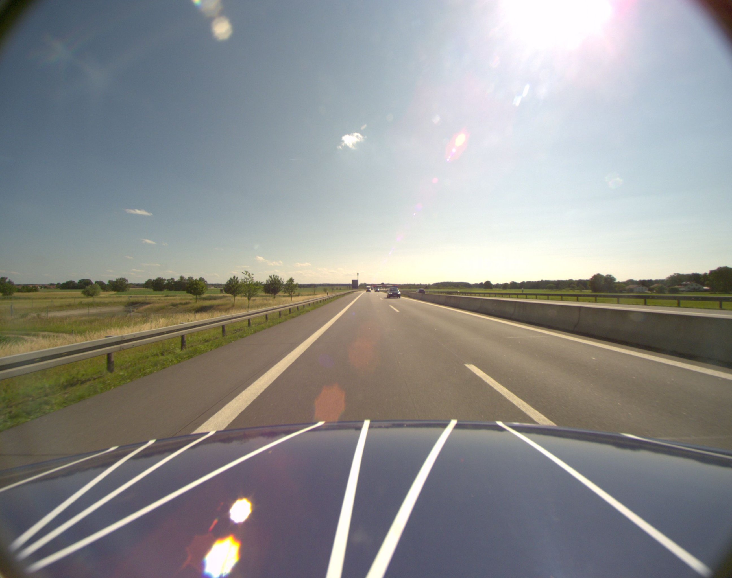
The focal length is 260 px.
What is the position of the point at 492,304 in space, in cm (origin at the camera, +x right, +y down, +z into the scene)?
(660, 68, 1361)

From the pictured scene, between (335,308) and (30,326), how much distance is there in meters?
35.3

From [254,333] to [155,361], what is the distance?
12.0 ft

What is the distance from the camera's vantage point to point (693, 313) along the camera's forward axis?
1384 centimetres

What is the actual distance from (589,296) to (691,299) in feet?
24.1

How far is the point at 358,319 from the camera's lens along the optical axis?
13609mm

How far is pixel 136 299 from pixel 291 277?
4778 centimetres

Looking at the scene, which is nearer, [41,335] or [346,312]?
[346,312]

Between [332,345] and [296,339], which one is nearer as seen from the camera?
[332,345]

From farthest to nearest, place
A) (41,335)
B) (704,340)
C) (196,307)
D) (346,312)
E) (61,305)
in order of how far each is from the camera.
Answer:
(61,305), (196,307), (41,335), (346,312), (704,340)

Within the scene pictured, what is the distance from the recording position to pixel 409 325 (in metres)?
11.1

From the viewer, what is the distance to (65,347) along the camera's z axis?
31.6 feet

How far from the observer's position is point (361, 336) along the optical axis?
29.1 ft

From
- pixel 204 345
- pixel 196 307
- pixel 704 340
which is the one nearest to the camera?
pixel 704 340

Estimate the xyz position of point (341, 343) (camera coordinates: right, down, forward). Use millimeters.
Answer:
(-791, 1581, 7873)

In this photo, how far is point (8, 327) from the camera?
27.8 meters

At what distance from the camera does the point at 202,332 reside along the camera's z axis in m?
7.43

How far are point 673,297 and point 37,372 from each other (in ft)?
91.5

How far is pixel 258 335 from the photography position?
9.90 meters

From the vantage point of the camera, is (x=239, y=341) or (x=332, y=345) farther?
(x=239, y=341)

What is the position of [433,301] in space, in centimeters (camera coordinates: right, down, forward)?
(667, 93, 2589)

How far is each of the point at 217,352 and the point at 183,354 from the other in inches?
30.8

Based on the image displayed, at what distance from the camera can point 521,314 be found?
35.7 feet
